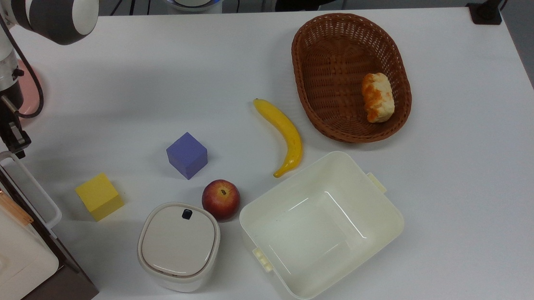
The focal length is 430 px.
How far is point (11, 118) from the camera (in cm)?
66.4
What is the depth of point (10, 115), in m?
0.66
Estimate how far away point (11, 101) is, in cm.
64.5
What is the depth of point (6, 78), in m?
0.61
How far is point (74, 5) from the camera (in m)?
0.56
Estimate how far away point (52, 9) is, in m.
0.55
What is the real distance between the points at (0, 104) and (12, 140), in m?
0.07
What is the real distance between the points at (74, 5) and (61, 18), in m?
0.03
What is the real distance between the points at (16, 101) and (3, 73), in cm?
6.4
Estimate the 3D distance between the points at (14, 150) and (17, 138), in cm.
3.9
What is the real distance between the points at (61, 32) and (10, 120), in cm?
18.0
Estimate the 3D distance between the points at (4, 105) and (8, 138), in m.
0.09
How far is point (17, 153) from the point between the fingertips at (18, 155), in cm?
2.6
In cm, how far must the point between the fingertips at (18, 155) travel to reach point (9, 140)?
6.2
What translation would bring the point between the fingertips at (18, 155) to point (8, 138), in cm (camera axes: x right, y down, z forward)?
1.4, -2.6, -6.1
